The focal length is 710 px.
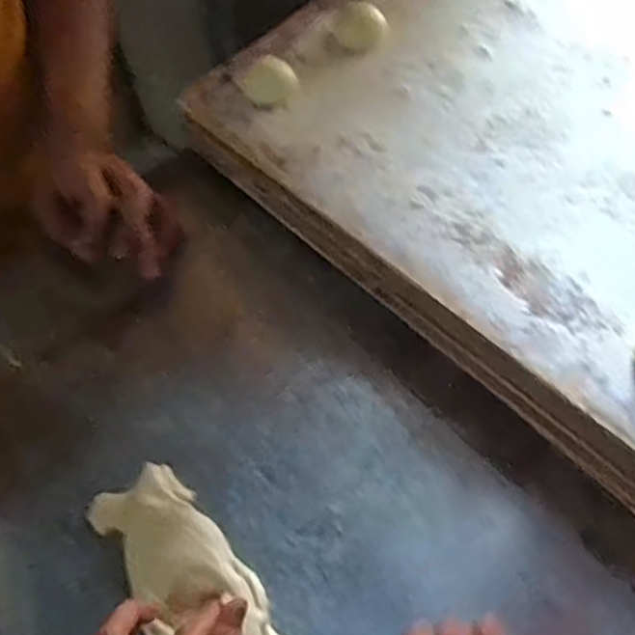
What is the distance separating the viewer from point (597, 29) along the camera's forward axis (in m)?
0.643

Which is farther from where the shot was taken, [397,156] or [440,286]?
[397,156]

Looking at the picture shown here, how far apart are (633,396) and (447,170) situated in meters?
0.222

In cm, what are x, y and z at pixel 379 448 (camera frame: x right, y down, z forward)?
(4.4, 9.3, 50.4)

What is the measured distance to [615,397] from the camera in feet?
1.502

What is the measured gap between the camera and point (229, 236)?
61.4cm

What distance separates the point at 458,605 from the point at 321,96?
424mm

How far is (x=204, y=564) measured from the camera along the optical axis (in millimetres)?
457

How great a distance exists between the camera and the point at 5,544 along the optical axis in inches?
18.96

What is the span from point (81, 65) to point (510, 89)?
1.388ft

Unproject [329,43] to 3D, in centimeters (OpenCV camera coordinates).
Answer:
(1.1, -25.3, 65.7)

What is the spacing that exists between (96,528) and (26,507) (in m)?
0.055

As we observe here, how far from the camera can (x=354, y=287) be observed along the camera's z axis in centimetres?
56.7

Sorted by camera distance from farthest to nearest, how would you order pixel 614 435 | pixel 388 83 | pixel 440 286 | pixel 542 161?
pixel 388 83 > pixel 542 161 > pixel 440 286 > pixel 614 435

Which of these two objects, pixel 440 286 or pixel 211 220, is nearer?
pixel 440 286

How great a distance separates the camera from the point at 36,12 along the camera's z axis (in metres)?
0.677

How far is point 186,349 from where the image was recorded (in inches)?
22.08

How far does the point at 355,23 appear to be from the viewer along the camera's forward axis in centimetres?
65.7

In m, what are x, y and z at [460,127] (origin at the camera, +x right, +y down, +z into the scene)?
(0.119, -0.157, 0.592)

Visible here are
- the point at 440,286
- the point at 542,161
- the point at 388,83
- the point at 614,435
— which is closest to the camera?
the point at 614,435

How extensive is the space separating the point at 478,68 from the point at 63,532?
1.659 ft

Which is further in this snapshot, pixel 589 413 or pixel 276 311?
pixel 276 311

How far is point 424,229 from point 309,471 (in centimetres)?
19.8
